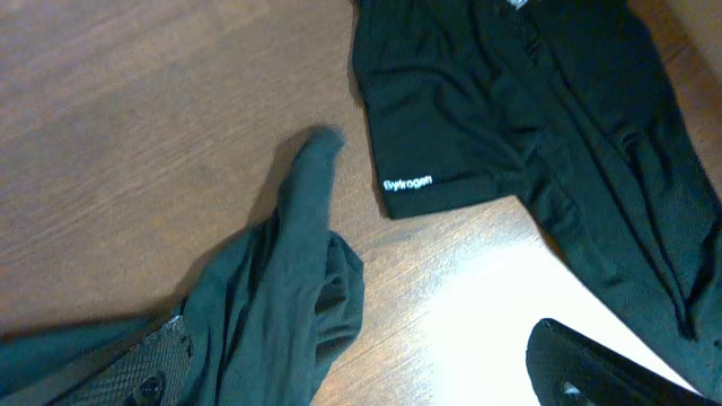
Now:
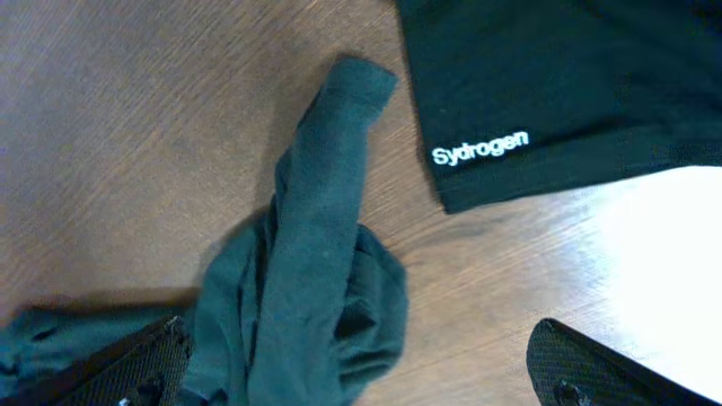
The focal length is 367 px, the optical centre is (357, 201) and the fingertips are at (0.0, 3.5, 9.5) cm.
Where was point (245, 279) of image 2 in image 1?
[240, 272]
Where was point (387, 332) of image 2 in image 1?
[352, 309]
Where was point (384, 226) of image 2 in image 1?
[349, 232]
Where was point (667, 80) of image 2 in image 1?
[488, 155]
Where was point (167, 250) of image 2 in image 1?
[157, 258]
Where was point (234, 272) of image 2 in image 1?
[228, 270]
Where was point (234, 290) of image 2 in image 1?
[225, 286]
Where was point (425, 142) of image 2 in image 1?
[379, 177]
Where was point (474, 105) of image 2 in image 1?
[404, 159]
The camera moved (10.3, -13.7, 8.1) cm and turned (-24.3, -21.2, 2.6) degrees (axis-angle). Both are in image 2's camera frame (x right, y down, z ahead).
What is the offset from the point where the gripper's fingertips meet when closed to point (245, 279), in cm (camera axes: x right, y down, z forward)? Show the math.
Same point in image 1: (240, 272)
Lens distortion: small
With the camera's turn undone = (240, 272) rotated by (24.3, 21.2, -2.6) degrees = (381, 114)
Parallax in y = 114 - 279 = -165 px
Pixels from centre = 114 - 201 = -87 px
Depth = (focal length * move down - pixels from centre * move ahead) / parallax = (367 * (-13.7) - (-87) * 8.1) / (-165) = (-5027.9 - (-704.7)) / (-165) = -4323.2 / (-165) = 26.2 cm
Right of the camera = (x - centre x) * depth / focal length = (245 - 357) * 26.2 / 367 = -8.0 cm
Down from the camera = (y - centre y) * depth / focal length = (279 - 201) * 26.2 / 367 = 5.6 cm
From the fingertips = (right, down, depth) - fingertips = (-8.0, 5.6, 26.2) - (0.0, 3.5, 9.5) = (-8.0, 2.1, 16.7) cm
Is that point where the fingertips would close? no
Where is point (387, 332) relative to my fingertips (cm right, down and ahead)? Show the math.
Same point in image 1: (352, 309)
Lens distortion: small
With the camera's turn undone = (352, 309) rotated by (24.3, 21.2, -2.6) degrees = (495, 147)
Parallax in y = 147 - 332 = -185 px
Pixels from centre = 147 - 201 = -54 px
Depth = (focal length * move down - pixels from centre * move ahead) / parallax = (367 * (-13.7) - (-54) * 8.1) / (-185) = (-5027.9 - (-437.4)) / (-185) = -4590.5 / (-185) = 24.8 cm
Right of the camera = (x - centre x) * depth / focal length = (387 - 357) * 24.8 / 367 = 2.0 cm
Down from the camera = (y - centre y) * depth / focal length = (332 - 201) * 24.8 / 367 = 8.9 cm
From the fingertips = (right, down, depth) - fingertips = (2.0, 8.9, 24.8) - (0.0, 3.5, 9.5) = (2.0, 5.4, 15.3) cm
Is that point where the fingertips would close? no
